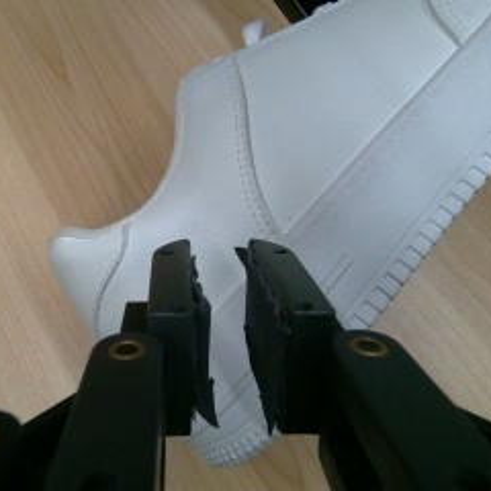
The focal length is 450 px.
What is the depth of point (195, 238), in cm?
13.7
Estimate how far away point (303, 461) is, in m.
0.19
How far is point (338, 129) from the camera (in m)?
0.14
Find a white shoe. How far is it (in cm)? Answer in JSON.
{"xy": [352, 123], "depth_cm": 13.6}
